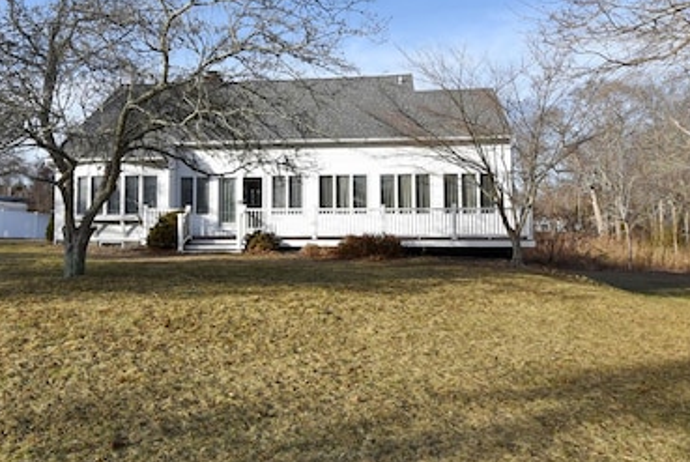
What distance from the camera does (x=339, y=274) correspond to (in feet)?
45.1

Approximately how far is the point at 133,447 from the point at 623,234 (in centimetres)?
3285

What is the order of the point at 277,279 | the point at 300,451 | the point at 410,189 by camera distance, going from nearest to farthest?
1. the point at 300,451
2. the point at 277,279
3. the point at 410,189

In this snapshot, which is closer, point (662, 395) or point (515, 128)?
point (662, 395)

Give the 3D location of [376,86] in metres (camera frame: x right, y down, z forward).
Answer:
(1.10, -5.09, 24.59)

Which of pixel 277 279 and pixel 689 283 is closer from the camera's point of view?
pixel 277 279

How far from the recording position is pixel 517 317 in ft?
35.6

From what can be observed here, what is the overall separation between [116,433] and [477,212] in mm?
17730

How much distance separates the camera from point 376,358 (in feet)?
25.6

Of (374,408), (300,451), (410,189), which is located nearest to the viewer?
(300,451)

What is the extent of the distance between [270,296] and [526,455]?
5.51 meters

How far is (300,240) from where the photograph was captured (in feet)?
72.1

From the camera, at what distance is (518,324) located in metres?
10.3

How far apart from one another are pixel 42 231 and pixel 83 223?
35803mm

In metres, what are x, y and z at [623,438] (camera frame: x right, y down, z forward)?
(2.26, 1.68, 6.09)

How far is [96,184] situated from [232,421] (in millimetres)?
18549

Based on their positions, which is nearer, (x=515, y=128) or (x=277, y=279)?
(x=277, y=279)

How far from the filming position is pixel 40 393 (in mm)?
5590

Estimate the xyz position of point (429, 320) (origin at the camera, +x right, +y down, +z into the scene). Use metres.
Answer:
(1.14, 1.22, 9.87)

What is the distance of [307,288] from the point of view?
11311mm

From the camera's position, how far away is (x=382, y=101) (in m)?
23.8

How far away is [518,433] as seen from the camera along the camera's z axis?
19.5 feet

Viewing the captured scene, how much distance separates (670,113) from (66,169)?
24.3 m
